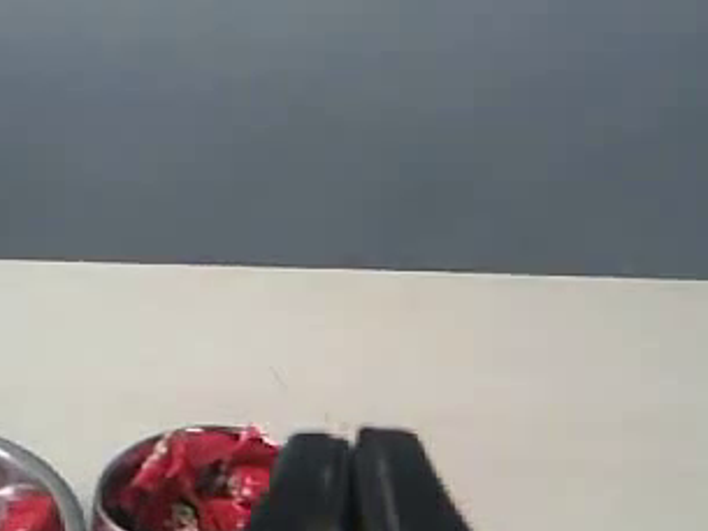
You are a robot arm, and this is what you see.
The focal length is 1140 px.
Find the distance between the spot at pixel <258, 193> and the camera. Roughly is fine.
Approx. 0.94 m.

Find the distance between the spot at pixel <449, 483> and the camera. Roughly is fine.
Approx. 0.51 m.

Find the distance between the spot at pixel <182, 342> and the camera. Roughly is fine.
Approx. 0.64 m.

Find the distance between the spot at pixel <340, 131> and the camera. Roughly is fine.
Approx. 0.90 m.

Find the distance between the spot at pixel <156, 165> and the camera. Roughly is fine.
Approx. 0.94 m.

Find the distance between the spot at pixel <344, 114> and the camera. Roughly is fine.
Approx. 0.90 m.

